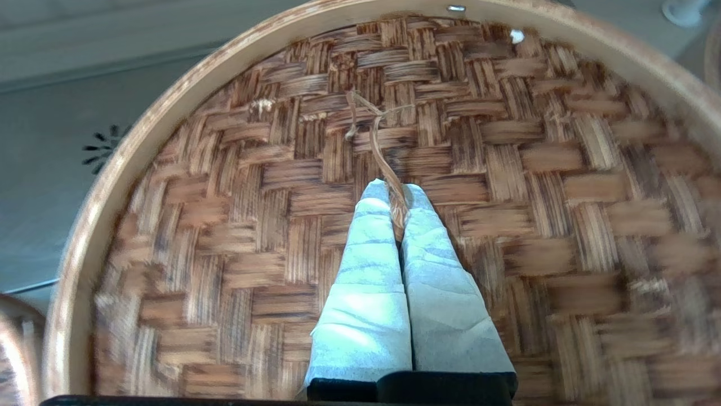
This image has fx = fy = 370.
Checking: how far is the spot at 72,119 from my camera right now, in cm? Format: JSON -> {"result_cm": 52}
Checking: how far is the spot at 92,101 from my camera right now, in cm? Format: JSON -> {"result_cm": 53}
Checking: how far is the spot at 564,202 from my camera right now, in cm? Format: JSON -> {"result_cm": 15}
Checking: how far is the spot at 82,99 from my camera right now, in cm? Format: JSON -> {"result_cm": 53}
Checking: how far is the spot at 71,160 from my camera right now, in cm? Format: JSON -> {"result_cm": 50}
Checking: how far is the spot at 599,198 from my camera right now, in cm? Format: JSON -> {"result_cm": 15}
